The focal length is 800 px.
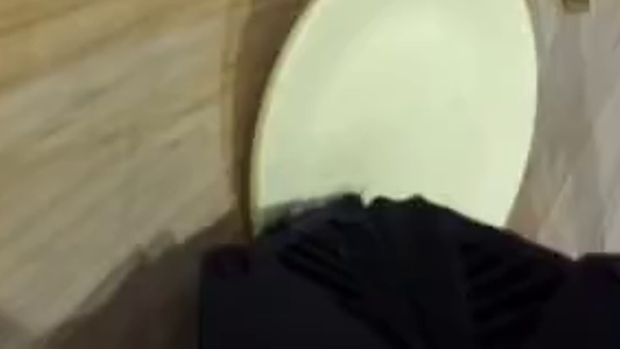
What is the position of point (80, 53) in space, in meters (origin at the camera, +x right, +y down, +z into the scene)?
(-0.040, -0.021, 0.137)

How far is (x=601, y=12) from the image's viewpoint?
0.665m

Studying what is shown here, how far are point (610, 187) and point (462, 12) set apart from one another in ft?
1.824

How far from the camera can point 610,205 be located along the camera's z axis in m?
0.740

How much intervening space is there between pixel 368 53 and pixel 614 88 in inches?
23.48

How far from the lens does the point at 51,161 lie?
13.1 cm

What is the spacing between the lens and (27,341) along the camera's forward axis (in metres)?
0.127

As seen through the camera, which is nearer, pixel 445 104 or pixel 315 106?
pixel 315 106

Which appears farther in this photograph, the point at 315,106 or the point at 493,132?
the point at 493,132

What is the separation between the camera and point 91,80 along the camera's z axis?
0.457ft

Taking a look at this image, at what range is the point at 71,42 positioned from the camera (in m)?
0.134

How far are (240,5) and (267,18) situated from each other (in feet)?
0.037

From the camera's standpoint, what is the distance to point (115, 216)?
147 mm

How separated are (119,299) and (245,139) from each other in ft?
0.204

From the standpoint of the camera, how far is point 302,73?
7.82 inches

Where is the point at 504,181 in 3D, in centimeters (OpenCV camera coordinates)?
(5.6, 0.2, 24.8)

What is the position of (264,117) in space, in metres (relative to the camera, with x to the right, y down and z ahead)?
(-0.011, -0.014, 0.193)

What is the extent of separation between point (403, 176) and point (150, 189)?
0.089 metres

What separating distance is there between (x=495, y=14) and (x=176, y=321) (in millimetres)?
127

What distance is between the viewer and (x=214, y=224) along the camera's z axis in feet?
0.611
